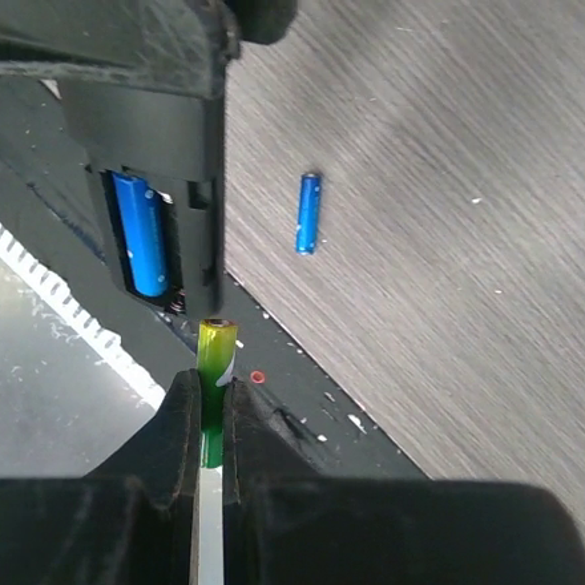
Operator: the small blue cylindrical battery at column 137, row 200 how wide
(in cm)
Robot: Somewhere near 1.1 cm.
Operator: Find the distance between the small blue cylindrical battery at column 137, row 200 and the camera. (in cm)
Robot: 12.9 cm or so.
